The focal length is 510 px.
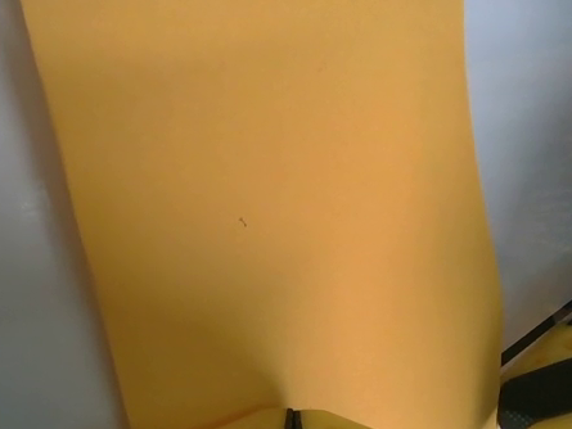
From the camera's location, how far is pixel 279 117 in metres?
0.09

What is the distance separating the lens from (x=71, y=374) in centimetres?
7.1

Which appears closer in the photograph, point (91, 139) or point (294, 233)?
point (91, 139)

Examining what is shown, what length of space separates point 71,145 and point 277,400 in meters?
0.05

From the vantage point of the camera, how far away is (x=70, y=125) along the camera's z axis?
0.222 feet

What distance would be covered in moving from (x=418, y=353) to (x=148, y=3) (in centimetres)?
8.7

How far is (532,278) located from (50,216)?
130mm

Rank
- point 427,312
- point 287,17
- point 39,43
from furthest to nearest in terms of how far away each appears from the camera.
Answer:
point 427,312
point 287,17
point 39,43

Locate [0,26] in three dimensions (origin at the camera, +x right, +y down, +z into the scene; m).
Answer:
(-0.036, -0.024, 0.065)

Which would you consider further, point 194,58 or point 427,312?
point 427,312

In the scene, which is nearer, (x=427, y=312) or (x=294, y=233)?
(x=294, y=233)

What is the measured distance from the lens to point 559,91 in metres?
0.15

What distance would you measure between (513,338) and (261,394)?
0.287 ft

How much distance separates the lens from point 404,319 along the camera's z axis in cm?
10.8

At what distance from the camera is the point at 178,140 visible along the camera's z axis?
0.249ft

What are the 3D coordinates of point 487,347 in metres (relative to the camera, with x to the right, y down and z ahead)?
(0.053, 0.035, 0.130)

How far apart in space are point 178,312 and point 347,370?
0.04m

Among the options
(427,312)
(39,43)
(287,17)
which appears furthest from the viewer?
(427,312)

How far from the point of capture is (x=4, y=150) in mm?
66

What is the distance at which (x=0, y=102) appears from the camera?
0.07 metres

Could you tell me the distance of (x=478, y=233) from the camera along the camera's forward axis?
0.411ft

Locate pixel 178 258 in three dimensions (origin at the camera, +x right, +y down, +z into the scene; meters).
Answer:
(-0.016, 0.007, 0.076)
